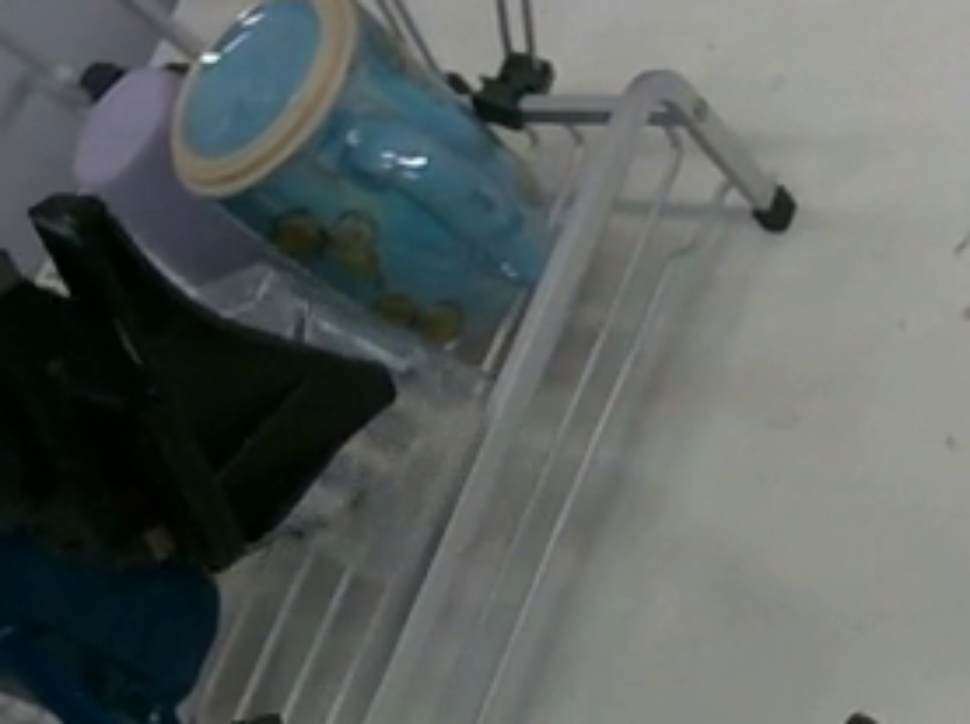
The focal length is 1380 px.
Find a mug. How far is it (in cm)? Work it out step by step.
Pixel: (316, 127)
Edges: (287, 257), (445, 88)
Apparent size = √((445 − 287)² + (257 − 88)²) = 231 px
Real size ≈ 7.7 cm
Distance from the camera = focal length × real size / apparent size = 1380 × 7.7 / 231 = 46.0 cm
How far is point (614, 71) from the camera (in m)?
0.596
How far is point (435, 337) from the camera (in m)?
0.514
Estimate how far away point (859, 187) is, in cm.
50.0
